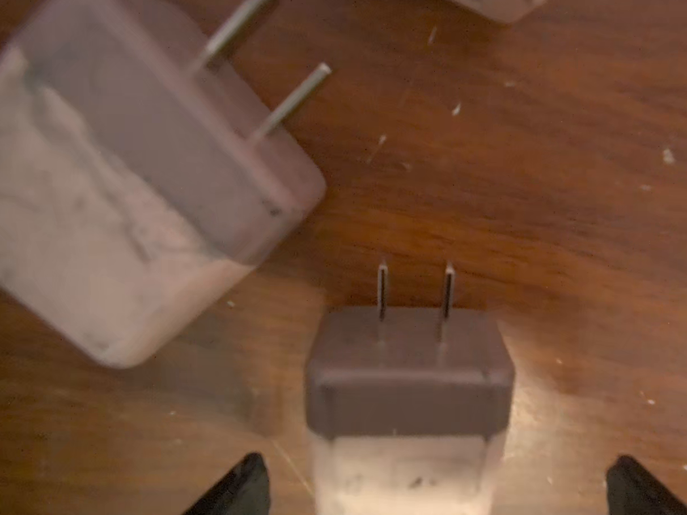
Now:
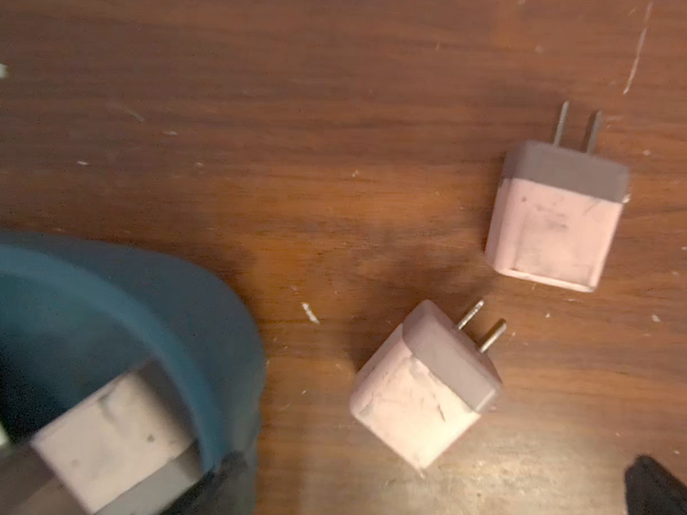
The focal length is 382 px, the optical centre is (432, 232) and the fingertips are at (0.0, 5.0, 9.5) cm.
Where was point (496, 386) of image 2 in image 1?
[277, 200]
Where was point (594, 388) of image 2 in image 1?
[534, 277]
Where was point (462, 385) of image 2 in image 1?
[180, 181]
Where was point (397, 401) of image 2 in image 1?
[13, 198]
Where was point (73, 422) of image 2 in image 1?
out of view
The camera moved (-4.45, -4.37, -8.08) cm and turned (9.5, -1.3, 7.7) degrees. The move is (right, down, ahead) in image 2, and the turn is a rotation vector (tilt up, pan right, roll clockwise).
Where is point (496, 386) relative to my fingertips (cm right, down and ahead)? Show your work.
Match in image 1: (277, 200)
Lens distortion: small
With the camera's turn undone = (277, 200) rotated by (-9.5, 1.3, -7.7) degrees = (288, 284)
Shift in x = 288 - 496 = -208 px
Pixels from centre = 288 - 432 = -144 px
Depth = (focal length * move right - pixels from centre * move ahead) / shift = (382 * (-4.45) - (-144) * (-8.08)) / (-208) = (-1699.9 - 1163.52) / (-208) = -2863.42 / (-208) = 13.8 cm
Right of the camera: about 2.3 cm
Down from the camera: about 5.2 cm
Offset = (right, down, depth) - fingertips = (2.3, 5.2, 13.8) - (0.0, 5.0, 9.5) = (2.3, 0.2, 4.3) cm
Is that point where the fingertips would close? no
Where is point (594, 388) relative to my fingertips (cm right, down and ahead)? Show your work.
Match in image 1: (534, 277)
Lens distortion: small, but non-square pixels can throw off triangulation
Depth: about 16.9 cm
Right of the camera: about 7.2 cm
Down from the camera: about 6.5 cm
Offset = (right, down, depth) - fingertips = (7.2, 6.5, 16.9) - (0.0, 5.0, 9.5) = (7.2, 1.5, 7.4) cm
Is that point where the fingertips would close? no
